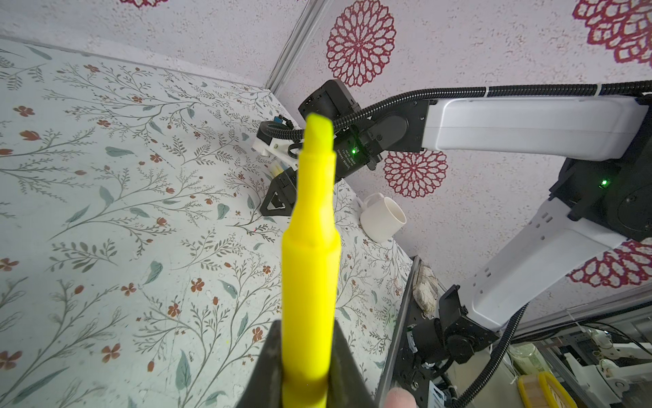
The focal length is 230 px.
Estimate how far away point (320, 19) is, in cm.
71.3
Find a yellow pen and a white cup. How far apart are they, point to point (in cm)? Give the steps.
Yellow pen: at (315, 244), depth ≈ 5.6 cm
White cup: at (383, 220), depth ≈ 57.8 cm
Offset in the image plane ≈ 18.8 cm
Depth offset = 57.8 − 5.6 = 52.2 cm
Total distance = √(offset in the image plane² + depth offset²) = √(18.8² + 52.2²) = 55.5 cm
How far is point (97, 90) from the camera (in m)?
0.35
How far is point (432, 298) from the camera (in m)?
0.56
